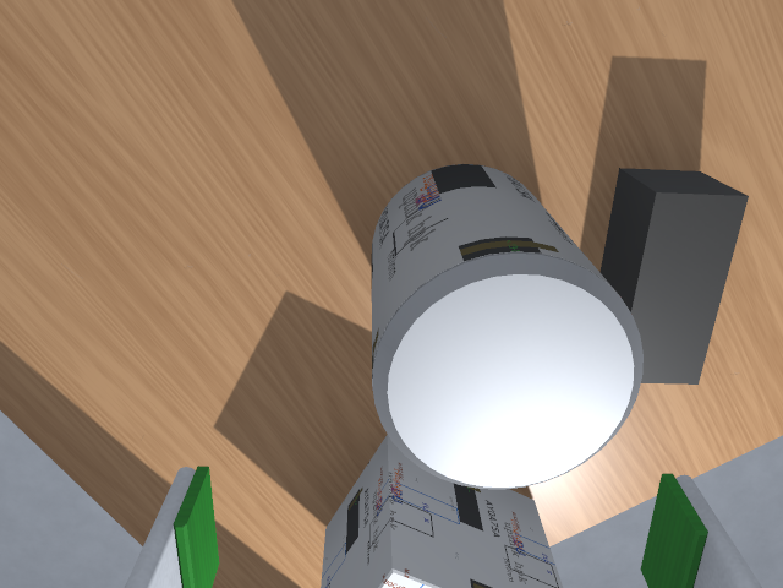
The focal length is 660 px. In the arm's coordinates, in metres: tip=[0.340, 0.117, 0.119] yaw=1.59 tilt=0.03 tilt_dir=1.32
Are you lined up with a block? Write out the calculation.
Block: at (672, 262)
Spot straight below the gripper: (415, 375)
Error right in the picture ≈ 0.099 m
Error up in the picture ≈ 0.005 m
Picture right, in the arm's axes = (cos(yaw), sin(yaw)) = (cos(1.59), sin(1.59)) = (-0.019, 1.000)
Picture up, in the arm's axes = (-sin(yaw), cos(yaw)) = (-1.000, -0.019)
Move = error right × picture right + error up × picture up = 0.099 × (-0.019, 1.000) + 0.005 × (-1.000, -0.019) = (-0.007, 0.099) m
Target = tip + move = (0.340, 0.117) + (-0.007, 0.099) = (0.333, 0.216) m
Length of the move = √((-0.007)² + 0.099²) = 0.099 m
Lined up (within 0.02 m)? 0.099 ≥ 0.02, so no
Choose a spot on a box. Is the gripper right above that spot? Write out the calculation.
Box: at (433, 533)
Spot straight below the gripper: (415, 375)
Error right in the picture ≈ 0.015 m
Error up in the picture ≈ -0.106 m
Picture right, in the arm's axes = (cos(yaw), sin(yaw)) = (cos(1.59), sin(1.59)) = (-0.019, 1.000)
Picture up, in the arm's axes = (-sin(yaw), cos(yaw)) = (-1.000, -0.019)
Move = error right × picture right + error up × picture up = 0.015 × (-0.019, 1.000) + (-0.106) × (-1.000, -0.019) = (0.106, 0.017) m
Target = tip + move = (0.340, 0.117) + (0.106, 0.017) = (0.446, 0.134) m
Length of the move = √(0.106² + 0.017²) = 0.107 m
Lined up (within 0.02 m)? 0.107 ≥ 0.02, so no
